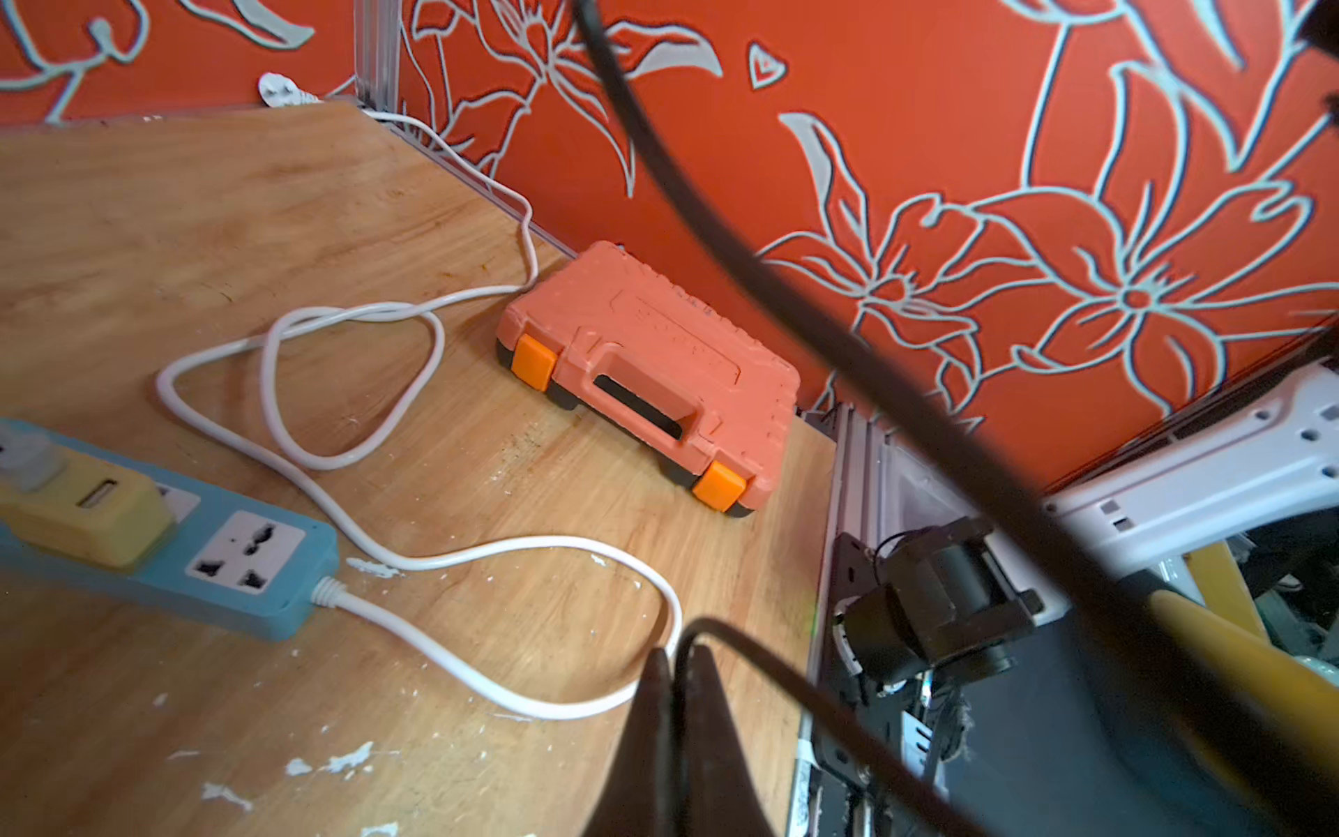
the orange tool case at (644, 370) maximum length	263 millimetres
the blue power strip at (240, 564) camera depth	228 millimetres
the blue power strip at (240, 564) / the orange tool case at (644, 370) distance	279 millimetres
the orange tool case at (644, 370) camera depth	412 millimetres
